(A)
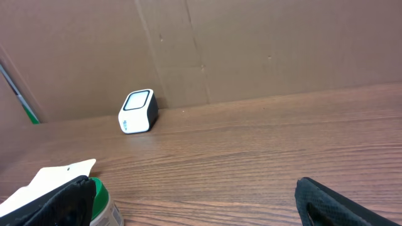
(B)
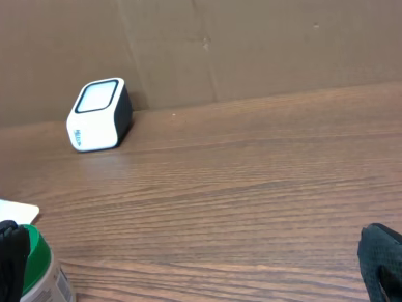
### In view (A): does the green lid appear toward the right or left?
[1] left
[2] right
1

